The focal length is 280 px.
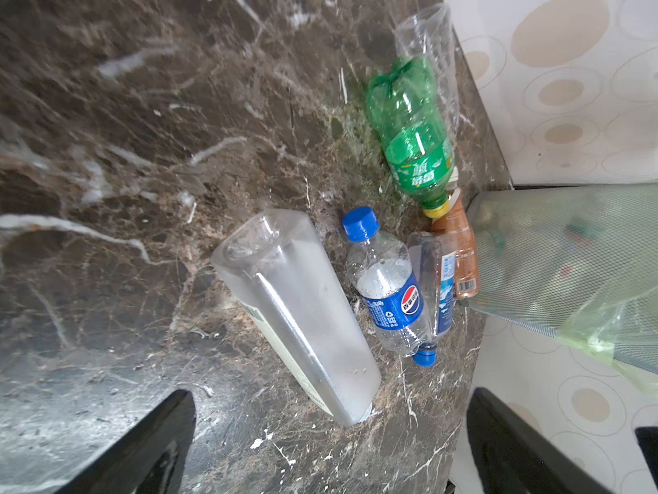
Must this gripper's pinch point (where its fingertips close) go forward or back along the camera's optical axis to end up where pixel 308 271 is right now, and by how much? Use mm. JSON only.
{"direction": "forward", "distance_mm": 75}

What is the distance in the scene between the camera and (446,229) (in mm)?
364

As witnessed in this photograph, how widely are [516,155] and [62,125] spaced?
30.31 inches

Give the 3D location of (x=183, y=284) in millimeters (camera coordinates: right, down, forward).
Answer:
(-91, 22, 173)

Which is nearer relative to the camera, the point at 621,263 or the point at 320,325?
the point at 320,325

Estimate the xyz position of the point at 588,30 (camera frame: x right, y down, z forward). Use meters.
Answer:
(0.344, -0.268, 0.365)

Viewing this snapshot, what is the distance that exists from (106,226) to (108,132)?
4.4cm

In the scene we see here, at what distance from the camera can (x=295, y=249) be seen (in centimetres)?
16.1

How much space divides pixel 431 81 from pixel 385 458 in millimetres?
449

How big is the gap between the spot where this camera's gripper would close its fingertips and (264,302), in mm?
75

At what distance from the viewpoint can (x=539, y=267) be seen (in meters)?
0.397

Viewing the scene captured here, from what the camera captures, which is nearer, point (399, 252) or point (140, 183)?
point (140, 183)

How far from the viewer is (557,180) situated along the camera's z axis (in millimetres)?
676

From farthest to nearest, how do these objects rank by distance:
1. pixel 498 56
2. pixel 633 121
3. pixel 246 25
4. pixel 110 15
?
pixel 633 121, pixel 498 56, pixel 246 25, pixel 110 15

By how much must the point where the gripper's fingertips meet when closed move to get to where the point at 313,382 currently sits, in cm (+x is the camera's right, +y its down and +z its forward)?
(-1.0, 4.0, 10.5)

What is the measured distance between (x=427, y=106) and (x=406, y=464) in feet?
1.639

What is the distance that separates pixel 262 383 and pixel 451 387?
0.477m

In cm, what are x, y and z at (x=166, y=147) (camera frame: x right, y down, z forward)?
(-9.2, -5.3, 15.7)

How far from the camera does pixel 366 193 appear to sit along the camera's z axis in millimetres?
286

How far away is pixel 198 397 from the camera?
0.190 m

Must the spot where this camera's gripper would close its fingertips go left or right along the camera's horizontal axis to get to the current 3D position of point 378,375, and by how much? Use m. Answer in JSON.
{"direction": "right", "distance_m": 0.044}

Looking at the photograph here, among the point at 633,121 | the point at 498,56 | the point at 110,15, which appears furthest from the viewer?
the point at 633,121

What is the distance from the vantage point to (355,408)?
0.224 meters

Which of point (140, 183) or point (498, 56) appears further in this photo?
point (498, 56)

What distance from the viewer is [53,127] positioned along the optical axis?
0.409 feet

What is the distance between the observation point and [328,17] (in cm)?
22.3

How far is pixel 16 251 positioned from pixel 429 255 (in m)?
0.322
